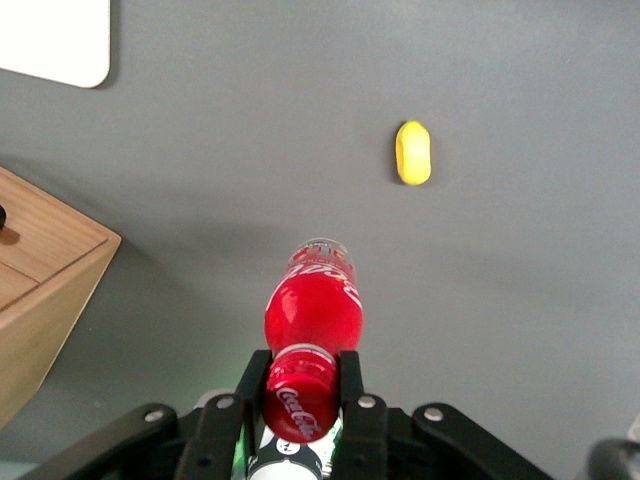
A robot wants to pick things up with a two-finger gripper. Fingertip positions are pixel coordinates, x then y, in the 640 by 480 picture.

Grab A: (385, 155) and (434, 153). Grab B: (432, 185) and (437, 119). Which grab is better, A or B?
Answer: A

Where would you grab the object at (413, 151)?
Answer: [[388, 153], [431, 151]]

